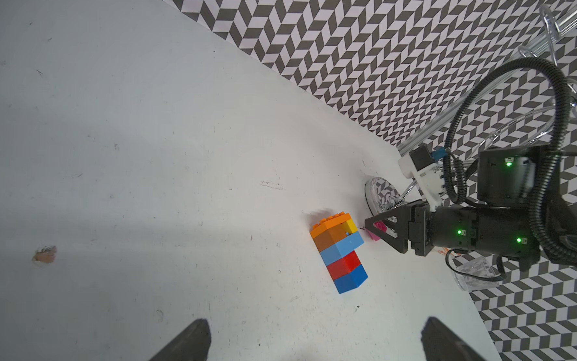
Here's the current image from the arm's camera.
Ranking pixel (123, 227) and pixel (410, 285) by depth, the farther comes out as pixel (410, 285).
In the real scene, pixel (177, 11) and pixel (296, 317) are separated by 18.2in, point to point.
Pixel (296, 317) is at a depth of 8.8in.
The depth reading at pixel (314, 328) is 9.0in.
